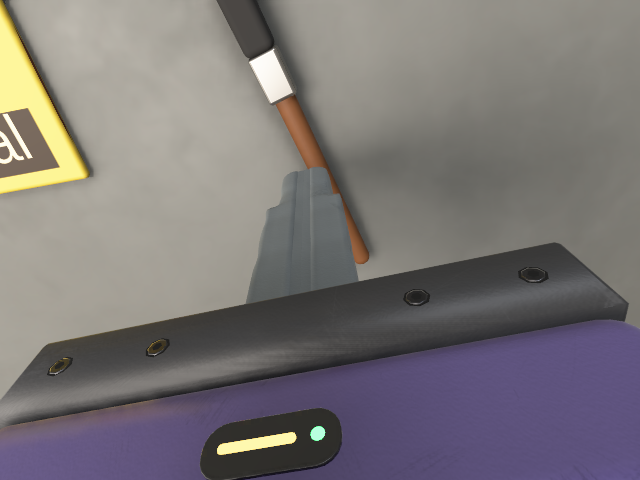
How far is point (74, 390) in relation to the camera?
6.8 centimetres

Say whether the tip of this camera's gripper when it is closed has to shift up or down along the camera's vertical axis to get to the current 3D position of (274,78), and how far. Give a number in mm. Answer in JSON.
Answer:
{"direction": "up", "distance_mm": 59}

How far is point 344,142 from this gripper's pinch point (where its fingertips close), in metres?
0.06

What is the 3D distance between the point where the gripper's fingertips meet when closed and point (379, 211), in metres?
0.08

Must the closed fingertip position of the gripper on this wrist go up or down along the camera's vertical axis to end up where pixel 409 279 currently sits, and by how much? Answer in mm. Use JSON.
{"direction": "down", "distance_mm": 31}

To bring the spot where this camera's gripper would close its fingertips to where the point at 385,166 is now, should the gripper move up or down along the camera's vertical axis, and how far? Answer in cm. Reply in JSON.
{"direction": "up", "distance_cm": 2.2}

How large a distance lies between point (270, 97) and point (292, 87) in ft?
0.04

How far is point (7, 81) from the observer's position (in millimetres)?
199

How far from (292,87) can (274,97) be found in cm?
1.1

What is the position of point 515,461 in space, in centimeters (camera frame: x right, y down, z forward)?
(2.2, 2.4, 4.2)

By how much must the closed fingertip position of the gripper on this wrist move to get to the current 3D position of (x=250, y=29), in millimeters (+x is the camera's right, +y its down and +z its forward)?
(-28, -77, -6)

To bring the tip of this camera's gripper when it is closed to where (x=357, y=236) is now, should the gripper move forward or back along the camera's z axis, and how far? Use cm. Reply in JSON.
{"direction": "forward", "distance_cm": 6.3}

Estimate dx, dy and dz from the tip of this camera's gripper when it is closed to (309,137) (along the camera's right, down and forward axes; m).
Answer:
(-0.001, -0.034, 0.027)

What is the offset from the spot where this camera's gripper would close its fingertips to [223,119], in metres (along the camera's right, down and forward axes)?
(-0.051, -0.046, 0.033)

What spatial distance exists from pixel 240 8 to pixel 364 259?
15.9cm

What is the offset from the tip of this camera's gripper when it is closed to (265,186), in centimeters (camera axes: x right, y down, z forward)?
(-3.0, -1.1, 5.4)

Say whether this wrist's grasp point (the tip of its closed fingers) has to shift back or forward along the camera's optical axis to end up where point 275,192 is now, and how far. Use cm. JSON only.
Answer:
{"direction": "forward", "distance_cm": 5.6}

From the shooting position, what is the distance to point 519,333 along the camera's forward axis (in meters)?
0.06

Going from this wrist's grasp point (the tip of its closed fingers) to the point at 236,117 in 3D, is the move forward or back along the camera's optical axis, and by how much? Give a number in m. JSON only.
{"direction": "forward", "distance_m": 0.033}

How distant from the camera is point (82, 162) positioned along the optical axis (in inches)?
8.82
